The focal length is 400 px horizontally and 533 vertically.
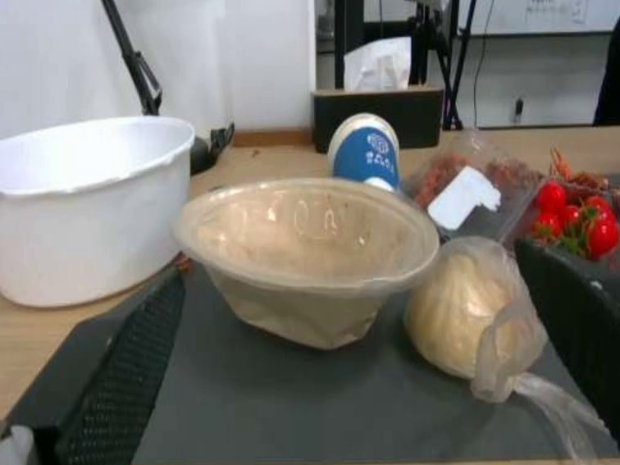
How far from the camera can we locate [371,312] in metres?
0.259

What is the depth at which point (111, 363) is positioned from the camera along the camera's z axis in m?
0.083

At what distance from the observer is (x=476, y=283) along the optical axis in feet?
0.857

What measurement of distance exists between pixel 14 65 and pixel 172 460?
0.806 metres

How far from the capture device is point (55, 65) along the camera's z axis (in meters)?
0.765

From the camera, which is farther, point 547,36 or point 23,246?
point 547,36

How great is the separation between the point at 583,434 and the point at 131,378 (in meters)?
0.244

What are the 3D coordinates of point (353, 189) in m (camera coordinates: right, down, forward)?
(0.037, -0.028, 0.343)

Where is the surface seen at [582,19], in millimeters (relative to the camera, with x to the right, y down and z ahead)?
(1670, -981, 2410)

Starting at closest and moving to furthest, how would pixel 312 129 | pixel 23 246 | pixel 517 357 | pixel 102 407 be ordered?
pixel 102 407 → pixel 517 357 → pixel 23 246 → pixel 312 129

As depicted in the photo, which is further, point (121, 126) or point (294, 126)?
point (294, 126)

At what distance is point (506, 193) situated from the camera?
0.453 meters

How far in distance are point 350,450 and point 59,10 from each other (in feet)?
2.662

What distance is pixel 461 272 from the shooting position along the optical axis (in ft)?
0.876

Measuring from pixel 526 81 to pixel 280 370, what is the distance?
9.769ft

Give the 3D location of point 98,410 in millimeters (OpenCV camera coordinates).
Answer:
(-42, 26, 78)

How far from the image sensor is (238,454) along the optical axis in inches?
8.89

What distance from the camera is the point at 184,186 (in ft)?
1.321

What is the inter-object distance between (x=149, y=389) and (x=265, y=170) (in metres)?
0.547

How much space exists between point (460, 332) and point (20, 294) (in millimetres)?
359

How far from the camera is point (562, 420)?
22.9 cm

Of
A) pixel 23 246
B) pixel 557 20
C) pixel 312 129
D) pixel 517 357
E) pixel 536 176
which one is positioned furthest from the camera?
pixel 557 20

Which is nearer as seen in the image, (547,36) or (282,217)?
(282,217)
